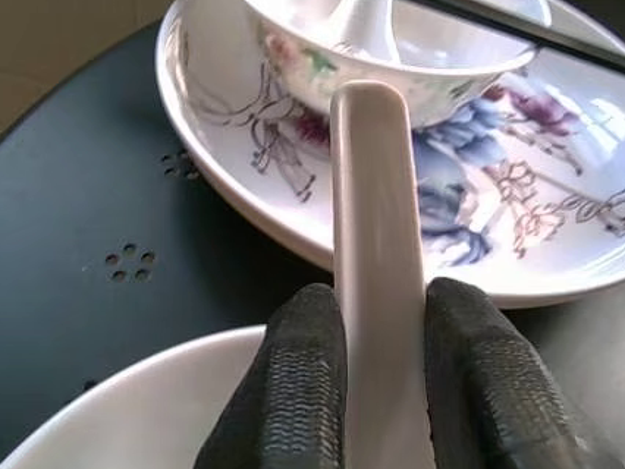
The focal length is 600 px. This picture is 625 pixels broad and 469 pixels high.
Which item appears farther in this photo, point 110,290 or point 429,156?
point 429,156

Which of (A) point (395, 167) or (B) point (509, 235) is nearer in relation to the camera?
(A) point (395, 167)

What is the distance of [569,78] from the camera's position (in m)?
0.263

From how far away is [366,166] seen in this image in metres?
0.118

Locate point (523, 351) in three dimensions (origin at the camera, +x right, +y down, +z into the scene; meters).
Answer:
(0.026, 0.014, 0.071)

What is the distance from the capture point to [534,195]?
0.768 feet

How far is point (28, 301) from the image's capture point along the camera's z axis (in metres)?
0.180

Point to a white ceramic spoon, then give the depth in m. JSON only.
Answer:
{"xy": [373, 183], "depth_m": 0.116}

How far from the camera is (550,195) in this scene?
0.766ft

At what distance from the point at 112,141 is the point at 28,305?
0.078m

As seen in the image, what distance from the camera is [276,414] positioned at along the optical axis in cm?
6.2

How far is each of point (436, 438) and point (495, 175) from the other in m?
0.178

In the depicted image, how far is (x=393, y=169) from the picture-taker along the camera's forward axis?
0.118 meters

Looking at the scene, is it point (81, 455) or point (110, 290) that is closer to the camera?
point (81, 455)

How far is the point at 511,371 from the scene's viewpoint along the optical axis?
66mm

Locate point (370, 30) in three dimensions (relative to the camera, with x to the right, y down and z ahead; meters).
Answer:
(0.024, -0.086, 0.253)

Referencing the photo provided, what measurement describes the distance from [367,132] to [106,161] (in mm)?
133

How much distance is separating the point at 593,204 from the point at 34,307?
20.1 centimetres
